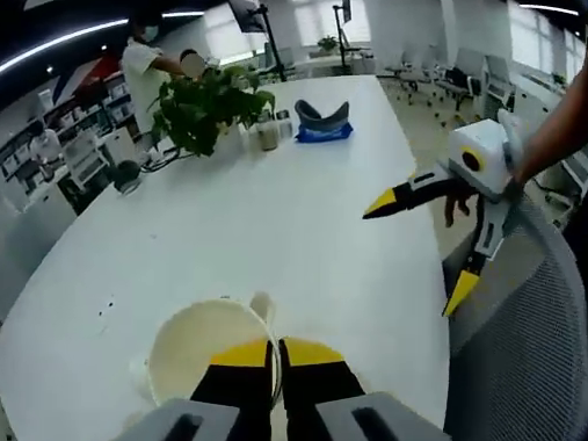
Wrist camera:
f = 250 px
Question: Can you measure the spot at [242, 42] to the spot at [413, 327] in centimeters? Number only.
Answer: 546.4

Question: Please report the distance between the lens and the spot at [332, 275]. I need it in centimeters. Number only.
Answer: 38.0

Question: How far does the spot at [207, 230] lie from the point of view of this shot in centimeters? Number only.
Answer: 52.1

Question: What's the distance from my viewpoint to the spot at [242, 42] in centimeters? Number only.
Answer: 402.5

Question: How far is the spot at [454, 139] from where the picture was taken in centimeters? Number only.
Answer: 20.7

